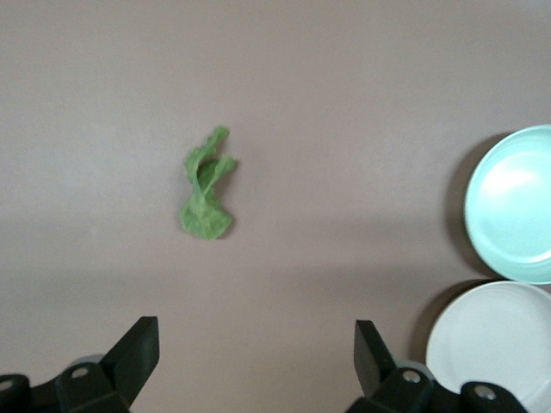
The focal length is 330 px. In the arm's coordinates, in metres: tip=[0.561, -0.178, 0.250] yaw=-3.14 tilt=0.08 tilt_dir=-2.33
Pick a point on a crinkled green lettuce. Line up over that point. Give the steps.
Crinkled green lettuce: at (203, 218)
Going straight down, the gripper lands at: (259, 253)
Gap right in the picture ≈ -0.063 m
Gap up in the picture ≈ 0.047 m
Picture right, in the arm's axes = (cos(yaw), sin(yaw)) = (cos(-3.14), sin(-3.14)) = (-1.000, -0.002)
Picture up, in the arm's axes = (-sin(yaw), cos(yaw)) = (0.002, -1.000)
Move = gap right × picture right + gap up × picture up = -0.063 × (-1.000, -0.002) + 0.047 × (0.002, -1.000) = (0.063, -0.047) m
New position = tip + move = (0.561, -0.178) + (0.063, -0.047) = (0.624, -0.225) m
Distance to move = √(0.063² + (-0.047)²) = 0.079 m
Lined up already (within 0.02 m)? 0.079 ≥ 0.02, so no
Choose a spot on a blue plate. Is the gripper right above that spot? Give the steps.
Blue plate: at (508, 200)
Going straight down, the gripper lands at: (259, 253)
Gap right in the picture ≈ 0.322 m
Gap up in the picture ≈ 0.063 m
Picture right, in the arm's axes = (cos(yaw), sin(yaw)) = (cos(-3.14), sin(-3.14)) = (-1.000, -0.002)
Picture up, in the arm's axes = (-sin(yaw), cos(yaw)) = (0.002, -1.000)
Move = gap right × picture right + gap up × picture up = 0.322 × (-1.000, -0.002) + 0.063 × (0.002, -1.000) = (-0.322, -0.064) m
New position = tip + move = (0.561, -0.178) + (-0.322, -0.064) = (0.239, -0.242) m
Distance to move = √((-0.322)² + (-0.064)²) = 0.328 m
Lined up (within 0.02 m)? 0.328 ≥ 0.02, so no
